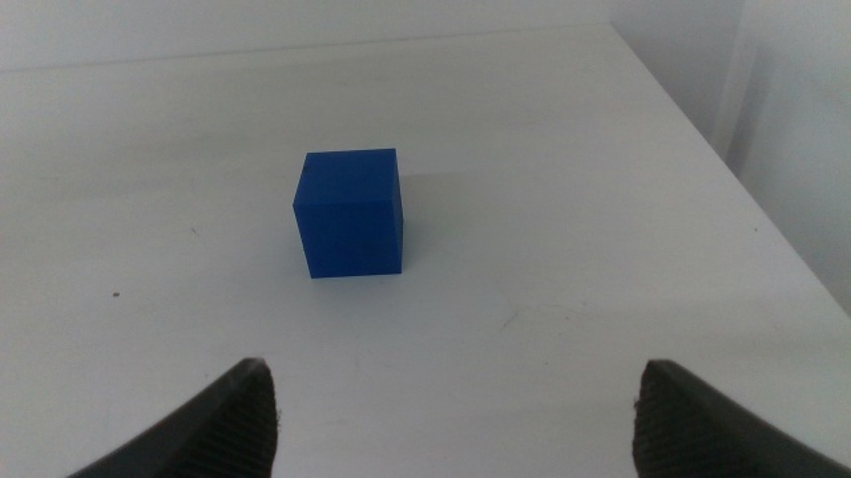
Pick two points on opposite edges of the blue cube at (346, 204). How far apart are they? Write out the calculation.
Physical size ≈ 6.9 cm
Edges: (344, 152), (351, 275)
Apparent size = sqrt((351 - 344)^2 + (275 - 152)^2) = 123 px
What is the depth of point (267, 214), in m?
0.386
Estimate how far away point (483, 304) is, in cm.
31.1
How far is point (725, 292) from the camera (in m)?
0.306
